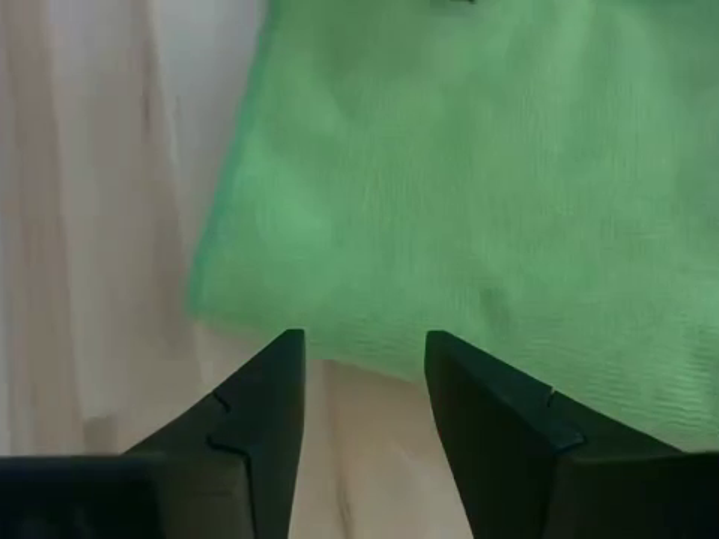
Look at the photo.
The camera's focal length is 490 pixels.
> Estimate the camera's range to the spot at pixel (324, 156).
Somewhere near 6.9 inches.
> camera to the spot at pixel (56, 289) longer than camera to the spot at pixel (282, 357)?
Yes.
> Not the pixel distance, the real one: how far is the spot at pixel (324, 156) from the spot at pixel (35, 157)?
approx 4.4 inches
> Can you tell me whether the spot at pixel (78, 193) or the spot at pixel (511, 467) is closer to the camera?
That would be the spot at pixel (511, 467).
